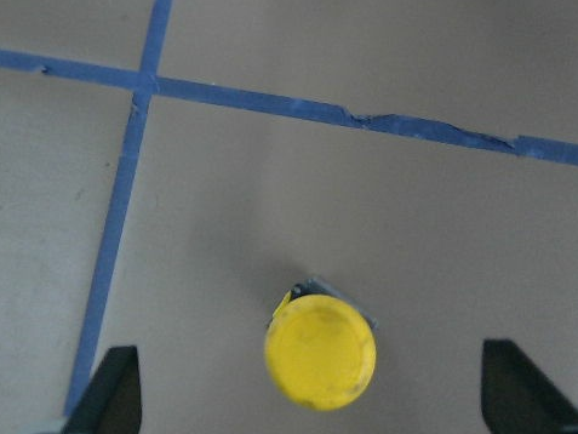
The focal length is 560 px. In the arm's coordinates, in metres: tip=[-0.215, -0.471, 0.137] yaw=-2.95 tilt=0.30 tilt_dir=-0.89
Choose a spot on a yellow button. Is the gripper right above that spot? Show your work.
Yellow button: at (320, 352)
Going straight down, the gripper lands at: (318, 325)
Error right in the image ~ 0.000 m
Error up in the image ~ -0.009 m
Image right, in the arm's axes = (cos(yaw), sin(yaw)) = (cos(-2.95), sin(-2.95)) = (-0.982, -0.190)
Image up, in the arm's axes = (-sin(yaw), cos(yaw)) = (0.190, -0.982)
Move = error right * image right + error up * image up = 0.000 * (-0.982, -0.190) + (-0.009) * (0.190, -0.982) = (-0.002, 0.009) m
Target = tip + move = (-0.215, -0.471) + (-0.002, 0.009) = (-0.217, -0.462) m
Length of the move = sqrt((-0.002)**2 + 0.009**2) = 0.009 m
Lined up (within 0.02 m)? 0.009 < 0.02, so yes
